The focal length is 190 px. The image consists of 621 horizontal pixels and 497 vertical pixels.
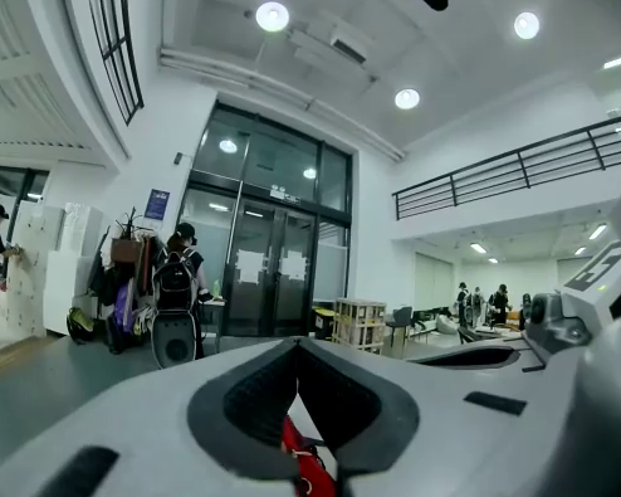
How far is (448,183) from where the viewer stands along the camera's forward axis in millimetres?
3628

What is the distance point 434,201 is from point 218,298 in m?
4.61

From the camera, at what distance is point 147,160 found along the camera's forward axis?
2135mm

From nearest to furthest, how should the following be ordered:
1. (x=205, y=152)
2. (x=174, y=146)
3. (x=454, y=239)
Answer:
1. (x=174, y=146)
2. (x=205, y=152)
3. (x=454, y=239)

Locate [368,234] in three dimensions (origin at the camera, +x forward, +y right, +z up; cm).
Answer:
(424.4, 132.9, 31.3)

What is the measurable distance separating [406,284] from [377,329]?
9.256 ft

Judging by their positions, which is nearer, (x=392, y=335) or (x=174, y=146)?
(x=174, y=146)

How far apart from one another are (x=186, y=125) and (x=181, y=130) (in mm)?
141

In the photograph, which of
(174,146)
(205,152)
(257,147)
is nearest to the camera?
(174,146)

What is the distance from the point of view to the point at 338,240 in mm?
4278

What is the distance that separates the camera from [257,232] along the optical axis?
10.798 ft

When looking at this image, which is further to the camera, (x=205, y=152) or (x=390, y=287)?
(x=390, y=287)

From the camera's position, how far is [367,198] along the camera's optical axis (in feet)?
14.38

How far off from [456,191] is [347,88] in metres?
3.17

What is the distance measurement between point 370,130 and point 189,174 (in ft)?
13.71

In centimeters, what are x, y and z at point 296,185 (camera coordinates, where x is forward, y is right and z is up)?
(388.2, -29.4, 133.2)

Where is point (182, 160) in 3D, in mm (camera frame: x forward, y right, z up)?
(2438, -1978, 1397)

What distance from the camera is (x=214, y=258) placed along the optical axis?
283.1 cm

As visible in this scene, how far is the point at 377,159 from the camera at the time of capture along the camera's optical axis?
15.795 feet

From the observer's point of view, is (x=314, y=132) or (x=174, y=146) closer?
(x=174, y=146)

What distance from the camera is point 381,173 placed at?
4.80 m

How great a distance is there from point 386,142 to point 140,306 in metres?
5.97

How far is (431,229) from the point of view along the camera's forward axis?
3.86 metres
